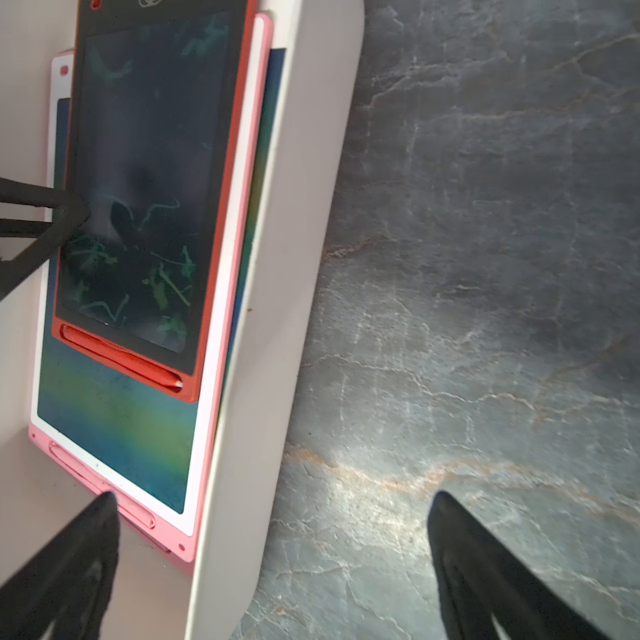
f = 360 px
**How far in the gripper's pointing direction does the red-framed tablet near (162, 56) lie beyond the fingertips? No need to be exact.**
16 centimetres

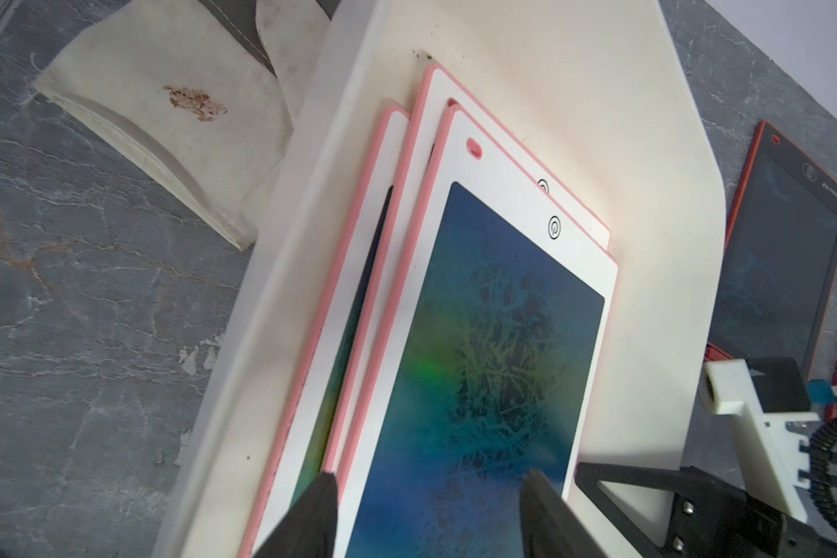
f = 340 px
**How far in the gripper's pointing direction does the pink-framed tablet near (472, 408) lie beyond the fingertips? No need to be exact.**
7 centimetres

